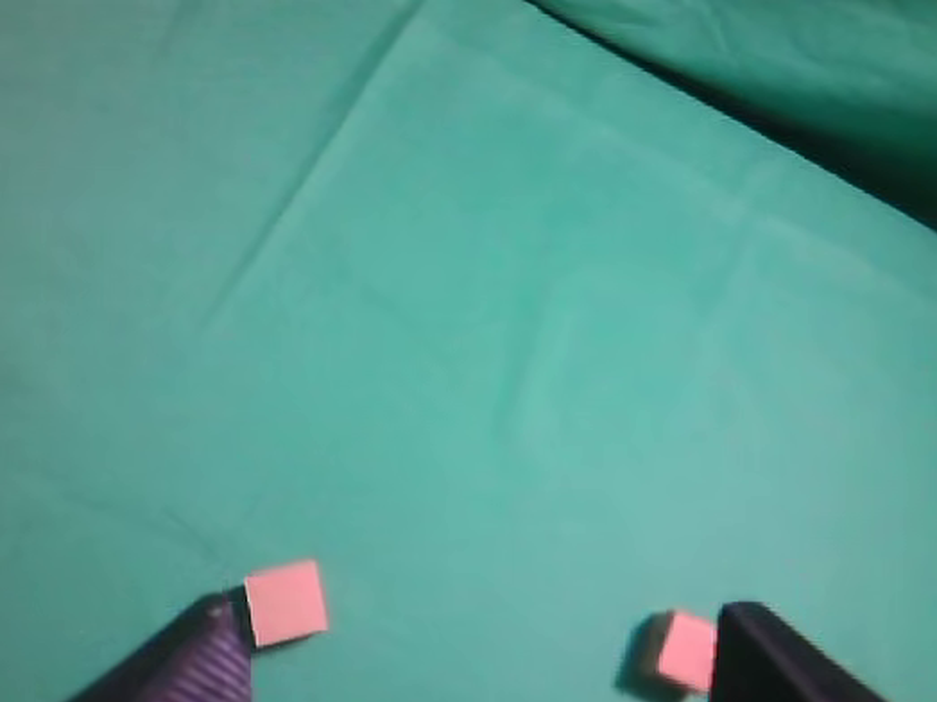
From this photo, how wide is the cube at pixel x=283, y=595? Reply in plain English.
From the image, the width of the cube at pixel x=283, y=595 is estimated at 31mm.
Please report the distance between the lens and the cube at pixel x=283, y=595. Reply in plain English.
In this image, the depth of the cube at pixel x=283, y=595 is roughly 375mm.
